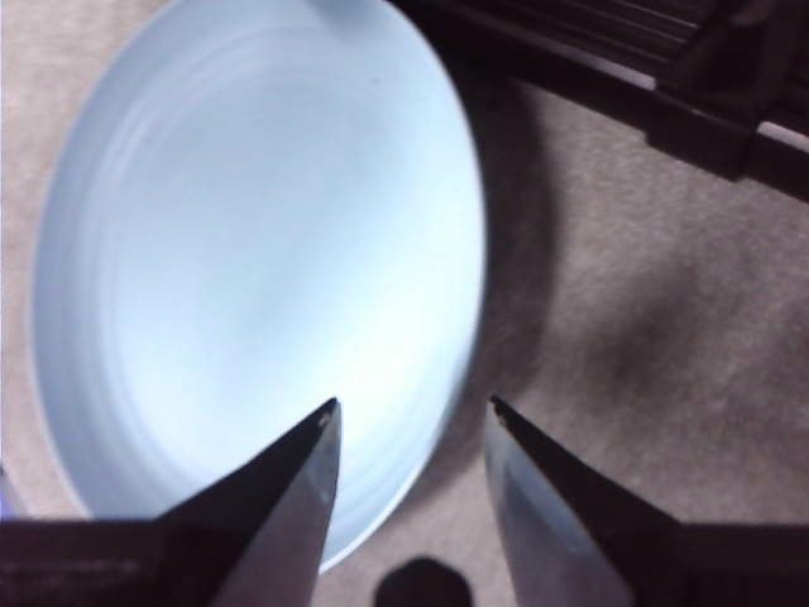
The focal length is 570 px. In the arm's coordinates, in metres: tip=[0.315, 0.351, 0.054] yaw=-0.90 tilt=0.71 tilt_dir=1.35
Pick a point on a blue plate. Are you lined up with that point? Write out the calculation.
Blue plate: pixel (254, 253)
Where the gripper would land if lowered vertically: (446, 410)
Error right in the picture: about -0.082 m
Error up in the picture: about 0.053 m
Picture right, in the arm's axes = (cos(yaw), sin(yaw)) = (cos(-0.90), sin(-0.90)) = (0.622, -0.783)
Picture up, in the arm's axes = (-sin(yaw), cos(yaw)) = (0.783, 0.622)
Move = error right * picture right + error up * picture up = -0.082 * (0.622, -0.783) + 0.053 * (0.783, 0.622) = (-0.010, 0.097) m
Target = tip + move = (0.315, 0.351) + (-0.010, 0.097) = (0.305, 0.448) m
Length of the move = sqrt((-0.010)^2 + 0.097^2) = 0.098 m
Lined up (within 0.02 m)? 0.098 >= 0.02, so no
